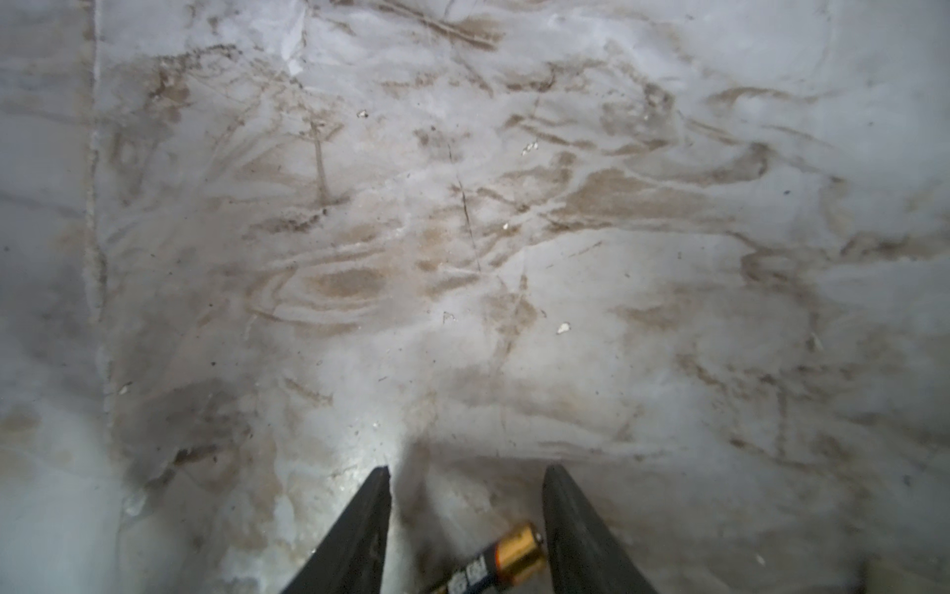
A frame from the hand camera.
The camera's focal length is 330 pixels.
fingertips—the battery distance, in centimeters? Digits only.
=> 2.4
